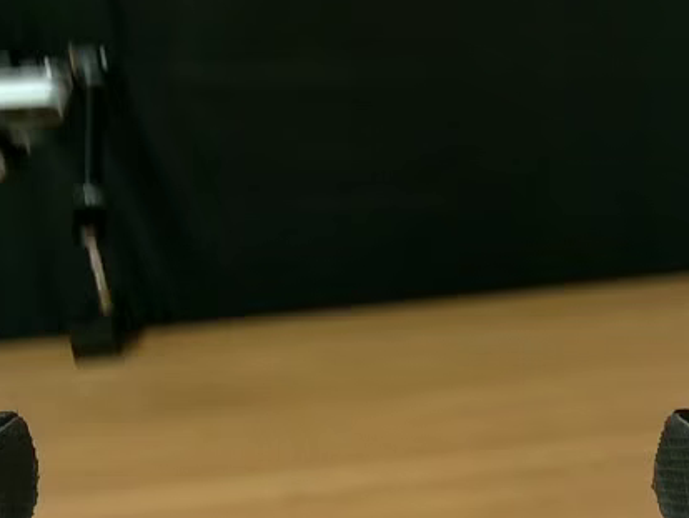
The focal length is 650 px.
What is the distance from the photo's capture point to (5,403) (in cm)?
58.2

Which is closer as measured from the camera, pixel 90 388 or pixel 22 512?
pixel 22 512

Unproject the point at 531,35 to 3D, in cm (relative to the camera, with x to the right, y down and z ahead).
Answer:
(19.7, -23.5, 66.6)

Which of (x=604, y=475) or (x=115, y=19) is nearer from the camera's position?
(x=604, y=475)

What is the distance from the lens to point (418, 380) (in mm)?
562

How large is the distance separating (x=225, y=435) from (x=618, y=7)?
56.8cm

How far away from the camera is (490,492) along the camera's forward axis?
1.450 feet

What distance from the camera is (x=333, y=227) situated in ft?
2.470

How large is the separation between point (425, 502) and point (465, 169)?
396 millimetres

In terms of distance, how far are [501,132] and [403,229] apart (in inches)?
6.11

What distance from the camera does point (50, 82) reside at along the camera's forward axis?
1.596 feet

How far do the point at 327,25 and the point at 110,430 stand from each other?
0.439 m

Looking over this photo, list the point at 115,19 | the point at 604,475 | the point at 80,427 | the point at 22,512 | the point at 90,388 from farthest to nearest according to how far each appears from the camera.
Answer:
1. the point at 115,19
2. the point at 90,388
3. the point at 80,427
4. the point at 604,475
5. the point at 22,512

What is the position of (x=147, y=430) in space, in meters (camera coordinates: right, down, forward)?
(-0.160, 0.138, 0.532)

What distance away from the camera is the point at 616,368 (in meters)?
0.553

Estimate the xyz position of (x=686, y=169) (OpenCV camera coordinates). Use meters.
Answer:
(0.387, -0.102, 0.724)

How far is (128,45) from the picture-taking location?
667 mm

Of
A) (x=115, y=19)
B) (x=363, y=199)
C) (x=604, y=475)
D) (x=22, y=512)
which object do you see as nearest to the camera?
(x=22, y=512)

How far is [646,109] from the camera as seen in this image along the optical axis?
69.7cm

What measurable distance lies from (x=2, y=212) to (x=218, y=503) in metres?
0.459

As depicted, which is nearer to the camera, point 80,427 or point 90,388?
point 80,427

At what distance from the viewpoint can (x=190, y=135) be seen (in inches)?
27.90

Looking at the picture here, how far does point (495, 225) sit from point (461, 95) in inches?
6.22
